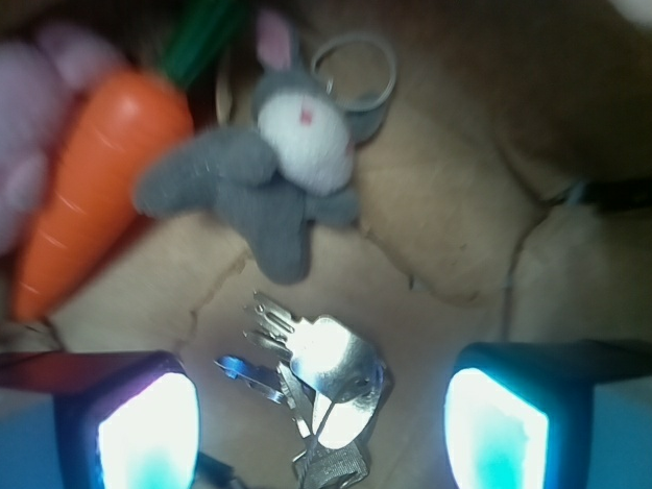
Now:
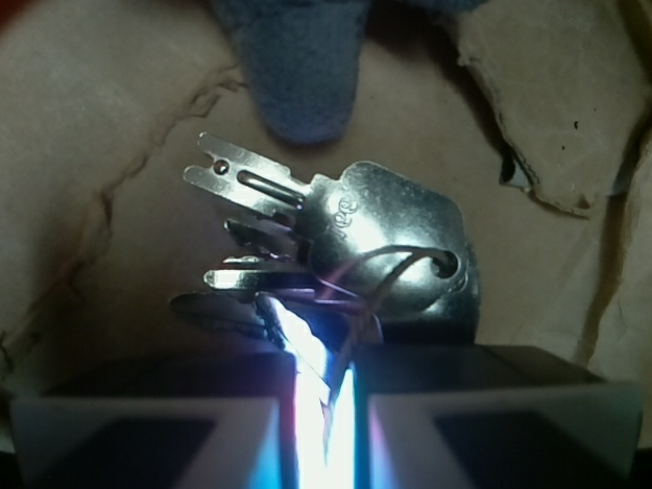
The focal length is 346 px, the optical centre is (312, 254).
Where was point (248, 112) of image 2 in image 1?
[259, 269]
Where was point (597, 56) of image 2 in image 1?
[478, 199]
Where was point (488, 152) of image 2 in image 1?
[398, 273]
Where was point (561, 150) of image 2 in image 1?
[452, 265]
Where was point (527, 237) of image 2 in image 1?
[436, 321]
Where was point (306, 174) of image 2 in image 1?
[290, 296]
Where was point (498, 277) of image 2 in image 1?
[417, 348]
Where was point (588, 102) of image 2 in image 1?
[473, 231]
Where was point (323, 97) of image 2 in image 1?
[287, 265]
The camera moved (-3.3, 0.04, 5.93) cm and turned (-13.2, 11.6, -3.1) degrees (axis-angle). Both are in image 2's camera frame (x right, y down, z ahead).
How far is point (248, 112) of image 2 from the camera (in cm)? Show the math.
Match in image 1: (259, 269)
Lens distortion: small
Corrected for the turn = (259, 269) rotated by (13.2, -11.6, 3.1) degrees = (183, 182)
Disparity in y = 182 − 112 = 70 px
Pixels from centre = 182 − 254 = -72 px
Depth = (focal length × move down − pixels from centre × move ahead) ÷ disparity = (346 × 0.04 − (-72) × 5.93) ÷ 70 = (13.84 − (-426.96)) ÷ 70 = 440.8 ÷ 70 = 6.3 cm
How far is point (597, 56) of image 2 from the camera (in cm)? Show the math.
Match in image 1: (478, 199)
Lens distortion: too large to triangulate
Estimated depth ≈ 8.0 cm
